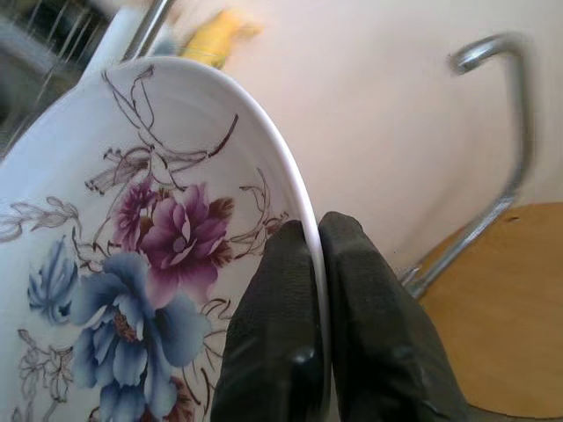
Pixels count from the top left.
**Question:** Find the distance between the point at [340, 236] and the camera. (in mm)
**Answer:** 77

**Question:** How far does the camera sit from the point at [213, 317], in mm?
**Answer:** 120

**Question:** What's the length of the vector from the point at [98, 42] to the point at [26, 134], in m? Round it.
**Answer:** 0.29

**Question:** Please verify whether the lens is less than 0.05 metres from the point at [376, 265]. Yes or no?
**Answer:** No

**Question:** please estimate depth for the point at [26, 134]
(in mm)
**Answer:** 169

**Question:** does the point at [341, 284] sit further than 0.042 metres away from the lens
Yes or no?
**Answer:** Yes

